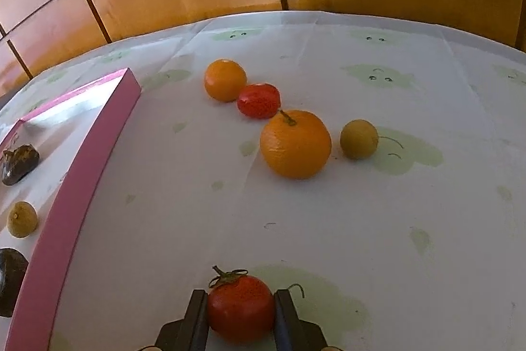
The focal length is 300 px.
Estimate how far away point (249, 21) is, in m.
0.346
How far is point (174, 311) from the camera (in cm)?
13.7
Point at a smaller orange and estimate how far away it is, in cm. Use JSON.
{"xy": [223, 76], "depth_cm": 21.0}
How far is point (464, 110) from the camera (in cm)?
17.6
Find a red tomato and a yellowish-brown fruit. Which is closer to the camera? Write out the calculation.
Red tomato: at (239, 305), depth ≈ 10.7 cm
Yellowish-brown fruit: at (359, 139), depth ≈ 15.7 cm
Depths: 10.7 < 15.7
Answer: red tomato
